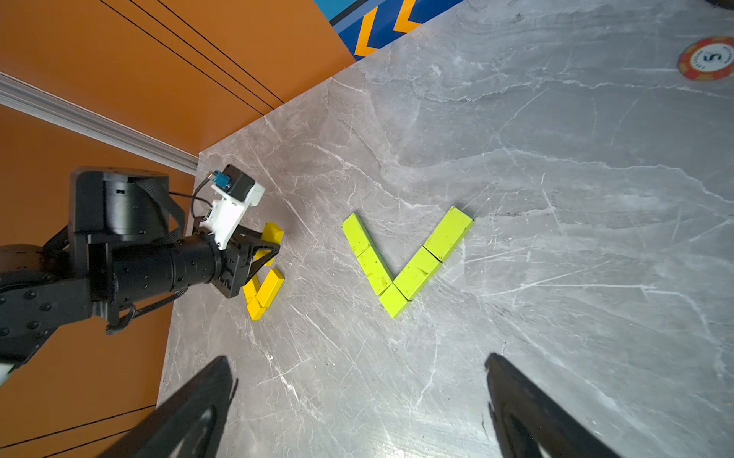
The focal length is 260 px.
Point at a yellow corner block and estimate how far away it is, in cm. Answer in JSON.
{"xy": [378, 274], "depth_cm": 35.8}
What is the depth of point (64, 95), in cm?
56.9
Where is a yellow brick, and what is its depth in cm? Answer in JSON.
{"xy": [358, 236], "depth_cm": 39.1}
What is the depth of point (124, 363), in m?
0.605
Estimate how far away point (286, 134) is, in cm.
58.0
